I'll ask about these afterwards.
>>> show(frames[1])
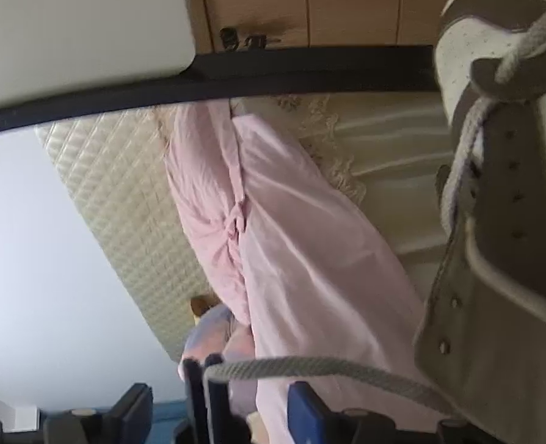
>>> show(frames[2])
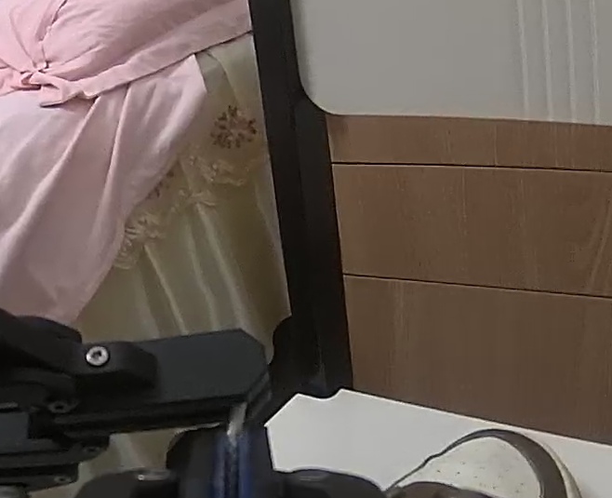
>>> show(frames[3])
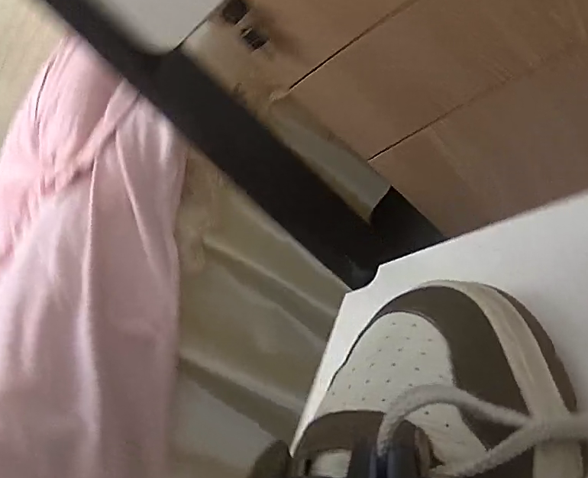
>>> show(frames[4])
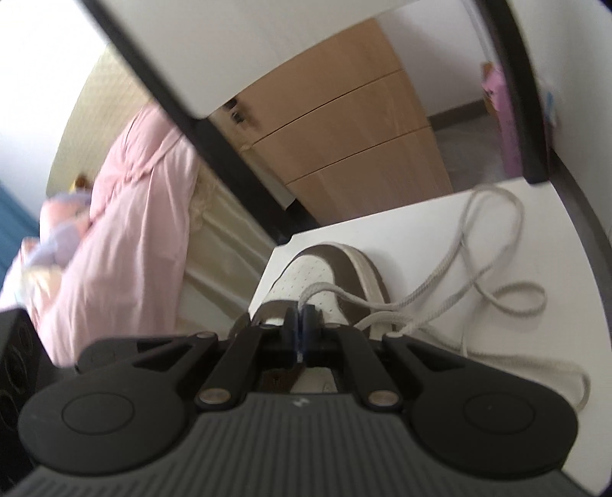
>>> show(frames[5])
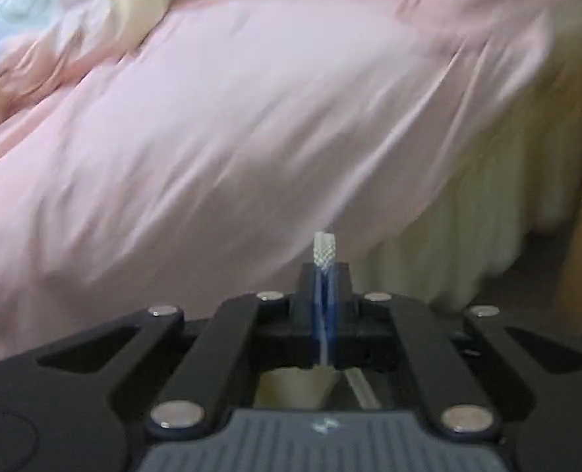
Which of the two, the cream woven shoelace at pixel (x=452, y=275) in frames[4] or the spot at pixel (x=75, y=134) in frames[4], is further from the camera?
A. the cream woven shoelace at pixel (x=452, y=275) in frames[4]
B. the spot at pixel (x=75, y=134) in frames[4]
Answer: B
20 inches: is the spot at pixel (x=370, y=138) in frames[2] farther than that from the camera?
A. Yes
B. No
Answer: A
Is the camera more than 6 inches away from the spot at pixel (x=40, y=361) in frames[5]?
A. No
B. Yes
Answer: A
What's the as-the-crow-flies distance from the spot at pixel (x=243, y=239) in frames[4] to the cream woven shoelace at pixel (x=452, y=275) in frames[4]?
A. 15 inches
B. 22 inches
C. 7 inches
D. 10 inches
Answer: B
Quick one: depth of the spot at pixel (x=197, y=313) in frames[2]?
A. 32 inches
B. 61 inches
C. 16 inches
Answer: A
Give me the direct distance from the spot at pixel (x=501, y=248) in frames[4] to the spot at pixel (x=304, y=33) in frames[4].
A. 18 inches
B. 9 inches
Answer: B
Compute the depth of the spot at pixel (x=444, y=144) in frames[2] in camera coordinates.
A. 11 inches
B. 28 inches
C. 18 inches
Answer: B
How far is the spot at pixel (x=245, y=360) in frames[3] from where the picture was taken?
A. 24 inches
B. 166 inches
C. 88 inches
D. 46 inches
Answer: A
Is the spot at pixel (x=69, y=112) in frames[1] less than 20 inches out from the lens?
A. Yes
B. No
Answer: A
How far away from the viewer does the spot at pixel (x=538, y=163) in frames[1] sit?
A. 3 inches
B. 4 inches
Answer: B
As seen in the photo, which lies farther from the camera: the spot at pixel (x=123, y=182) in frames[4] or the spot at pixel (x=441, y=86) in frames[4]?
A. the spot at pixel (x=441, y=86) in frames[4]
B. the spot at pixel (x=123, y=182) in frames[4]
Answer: A
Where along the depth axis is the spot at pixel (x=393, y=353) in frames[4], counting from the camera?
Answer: 3 inches
